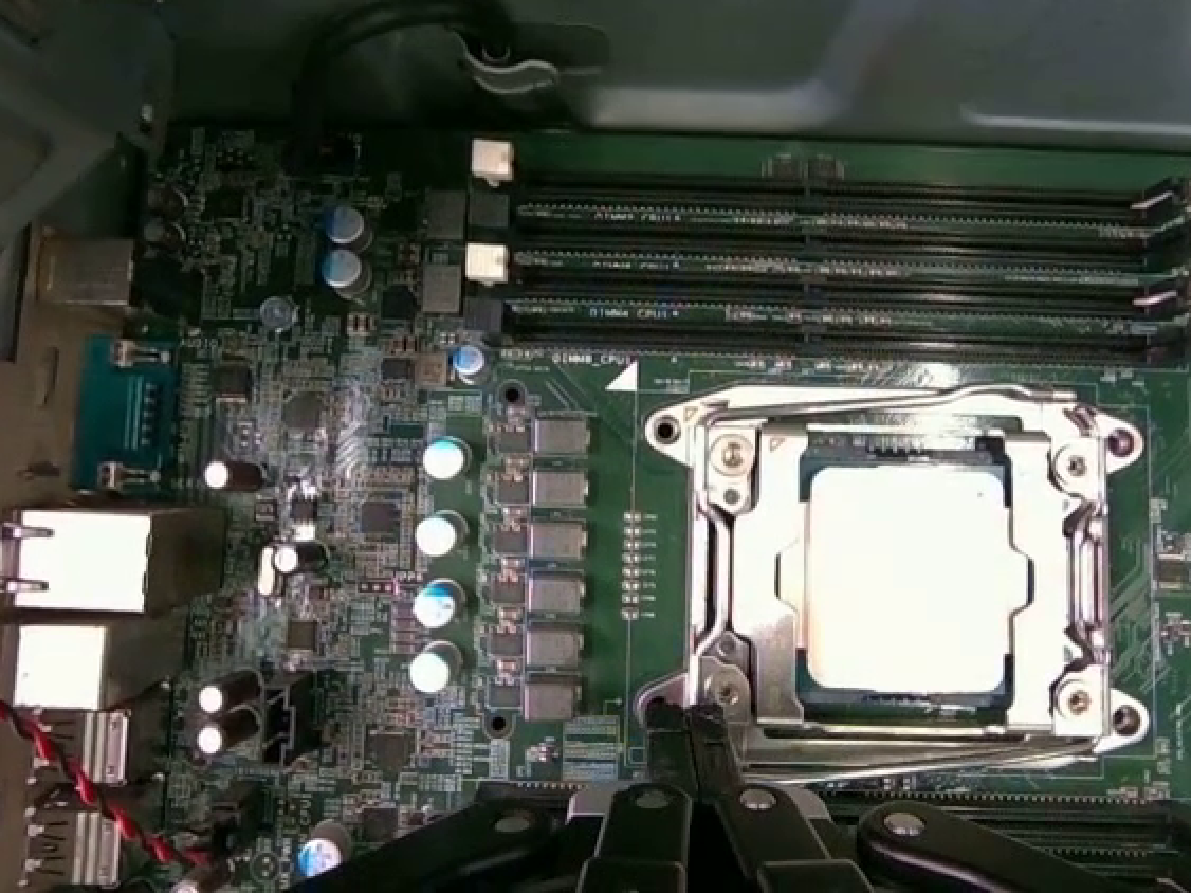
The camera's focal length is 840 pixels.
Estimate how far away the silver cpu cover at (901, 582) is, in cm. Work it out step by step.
True size ≈ 8.3 cm
Endpoints: (690, 582), (1107, 582)
Size in the image = 1107 - 690 = 417 px
Depth = focal length × true size / size in the image = 840 × 8.3 / 417 = 16.7 cm
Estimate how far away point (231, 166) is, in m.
0.178
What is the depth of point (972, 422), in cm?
17.0
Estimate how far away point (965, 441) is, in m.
0.168
